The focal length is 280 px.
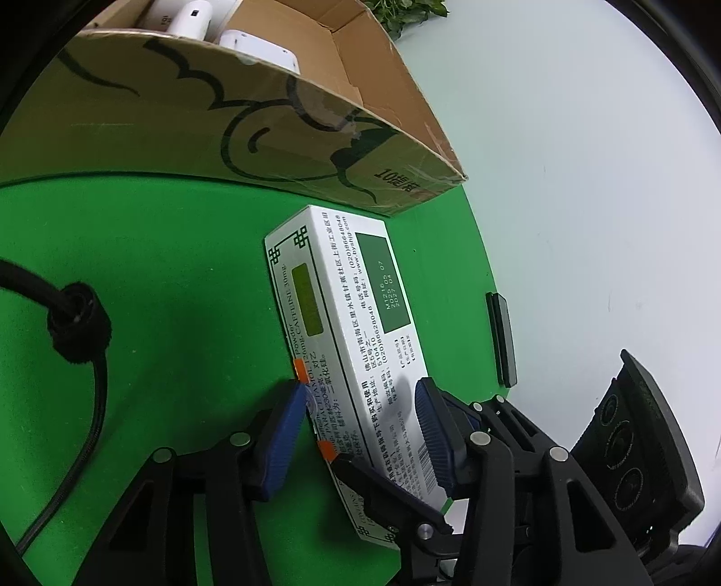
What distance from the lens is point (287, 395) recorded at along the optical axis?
9.8 centimetres

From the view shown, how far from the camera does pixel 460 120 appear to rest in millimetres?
513

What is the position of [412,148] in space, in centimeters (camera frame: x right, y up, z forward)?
(2.6, 8.1, 11.9)

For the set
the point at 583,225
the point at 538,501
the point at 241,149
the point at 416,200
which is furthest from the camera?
the point at 583,225

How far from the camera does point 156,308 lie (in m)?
0.076

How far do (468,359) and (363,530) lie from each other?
0.234 metres

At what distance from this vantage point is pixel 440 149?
0.186 metres

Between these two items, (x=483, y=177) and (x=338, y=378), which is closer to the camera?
(x=338, y=378)

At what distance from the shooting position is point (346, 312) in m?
0.101

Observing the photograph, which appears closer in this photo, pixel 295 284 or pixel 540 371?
pixel 295 284

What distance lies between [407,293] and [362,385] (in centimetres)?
12.1

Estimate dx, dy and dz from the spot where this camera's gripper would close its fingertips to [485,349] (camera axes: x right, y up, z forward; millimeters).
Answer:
(178, -18, 232)

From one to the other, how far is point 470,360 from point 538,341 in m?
0.321

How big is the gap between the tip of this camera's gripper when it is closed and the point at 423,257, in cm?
15.9

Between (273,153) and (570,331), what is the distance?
1.999 ft

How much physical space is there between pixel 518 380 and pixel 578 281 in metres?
0.256

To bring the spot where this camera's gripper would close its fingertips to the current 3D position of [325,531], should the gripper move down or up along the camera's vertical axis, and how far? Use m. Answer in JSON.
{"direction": "down", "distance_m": 0.074}

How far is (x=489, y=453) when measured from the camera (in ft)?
0.209

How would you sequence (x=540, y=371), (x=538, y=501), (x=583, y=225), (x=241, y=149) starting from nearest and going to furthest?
(x=538, y=501)
(x=241, y=149)
(x=583, y=225)
(x=540, y=371)

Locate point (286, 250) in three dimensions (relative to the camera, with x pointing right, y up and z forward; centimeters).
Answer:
(-3.0, 2.5, 10.8)

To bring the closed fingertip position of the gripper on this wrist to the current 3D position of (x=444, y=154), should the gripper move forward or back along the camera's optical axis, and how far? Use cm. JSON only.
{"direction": "forward", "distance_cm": 5.4}

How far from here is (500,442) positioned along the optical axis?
0.226 feet

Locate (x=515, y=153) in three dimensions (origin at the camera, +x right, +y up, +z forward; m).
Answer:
(0.339, 0.347, 0.459)

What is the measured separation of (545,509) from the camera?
0.045 m

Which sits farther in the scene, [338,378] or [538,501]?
[338,378]

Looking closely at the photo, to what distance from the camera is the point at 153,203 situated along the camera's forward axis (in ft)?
0.256

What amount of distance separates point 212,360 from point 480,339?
1.128ft
